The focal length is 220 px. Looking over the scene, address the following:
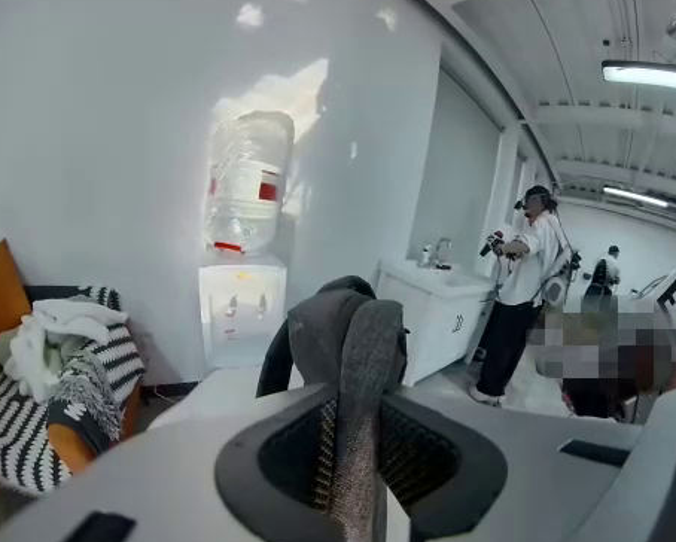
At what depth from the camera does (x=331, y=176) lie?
3.685 feet

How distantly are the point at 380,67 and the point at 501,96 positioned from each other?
176.5 centimetres

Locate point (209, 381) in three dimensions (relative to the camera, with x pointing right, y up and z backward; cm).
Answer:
(-42.4, -36.1, -64.0)

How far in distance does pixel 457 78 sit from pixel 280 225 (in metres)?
2.16

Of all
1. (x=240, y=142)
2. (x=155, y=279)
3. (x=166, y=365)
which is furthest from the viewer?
(x=166, y=365)

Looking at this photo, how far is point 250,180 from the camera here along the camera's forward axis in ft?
2.25

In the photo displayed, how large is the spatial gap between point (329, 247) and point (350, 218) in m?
0.21

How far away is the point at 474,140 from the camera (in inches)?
75.98

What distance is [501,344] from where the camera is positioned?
1289mm

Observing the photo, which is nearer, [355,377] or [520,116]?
[355,377]

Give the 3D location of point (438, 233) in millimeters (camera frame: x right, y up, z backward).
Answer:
(929, 355, -1956)

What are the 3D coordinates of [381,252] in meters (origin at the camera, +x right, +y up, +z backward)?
(0.288, 0.123, -1.452)

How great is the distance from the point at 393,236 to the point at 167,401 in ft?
5.44

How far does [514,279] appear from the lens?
4.174ft

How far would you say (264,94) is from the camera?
0.83 m

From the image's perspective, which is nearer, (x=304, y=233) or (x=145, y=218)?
(x=145, y=218)

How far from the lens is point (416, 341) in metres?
1.23

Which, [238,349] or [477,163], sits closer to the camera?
[238,349]

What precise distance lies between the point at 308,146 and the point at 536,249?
4.840 feet

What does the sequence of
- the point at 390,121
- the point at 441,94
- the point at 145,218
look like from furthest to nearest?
the point at 441,94, the point at 390,121, the point at 145,218

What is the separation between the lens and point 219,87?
28.88 inches

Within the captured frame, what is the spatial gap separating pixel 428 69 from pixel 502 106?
142.7 centimetres

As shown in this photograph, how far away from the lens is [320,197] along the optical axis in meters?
1.13
